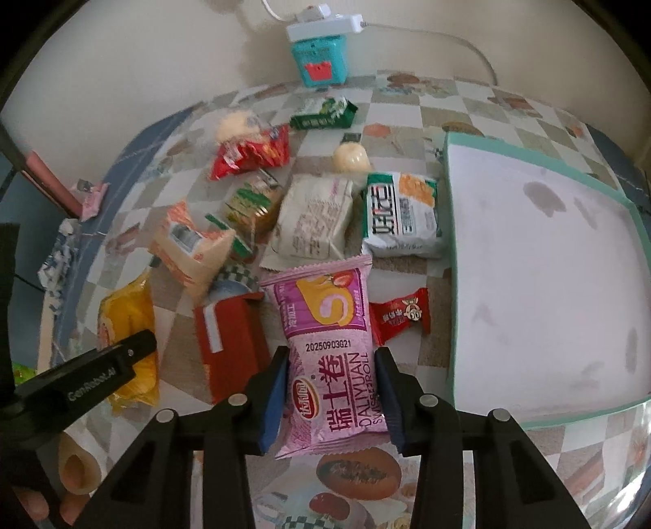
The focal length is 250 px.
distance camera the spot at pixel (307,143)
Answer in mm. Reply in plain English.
From the lens, the spot at pixel (307,143) is about 243 millimetres away.

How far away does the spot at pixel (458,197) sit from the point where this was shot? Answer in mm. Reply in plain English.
Relative to the camera, the spot at pixel (458,197) sits at a depth of 179 millimetres.

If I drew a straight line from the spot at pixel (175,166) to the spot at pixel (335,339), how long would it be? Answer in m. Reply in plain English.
As the crow flies, the spot at pixel (175,166) to the spot at pixel (335,339) is 0.361 metres.

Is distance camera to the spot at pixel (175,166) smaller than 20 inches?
yes

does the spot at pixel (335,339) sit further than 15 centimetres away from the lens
no

